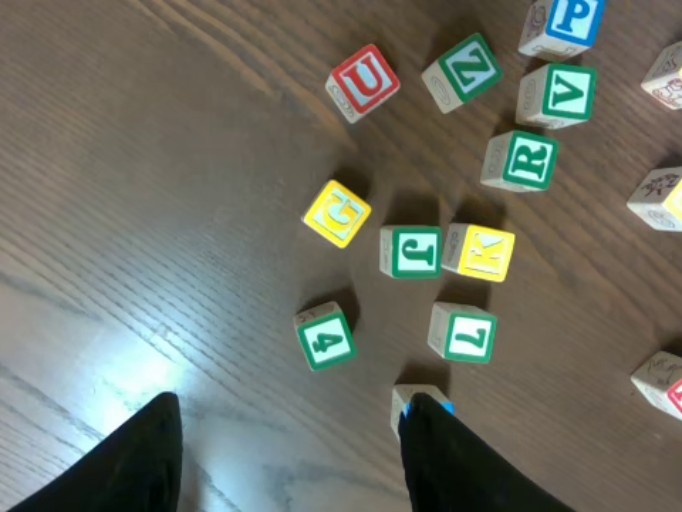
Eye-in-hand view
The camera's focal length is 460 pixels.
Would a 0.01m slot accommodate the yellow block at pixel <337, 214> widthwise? Nope
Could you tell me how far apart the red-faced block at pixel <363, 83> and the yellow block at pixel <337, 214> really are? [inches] Roughly 3.0in
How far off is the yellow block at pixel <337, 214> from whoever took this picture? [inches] Roughly 10.5in
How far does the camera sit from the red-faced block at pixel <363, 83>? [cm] Roughly 26.1cm
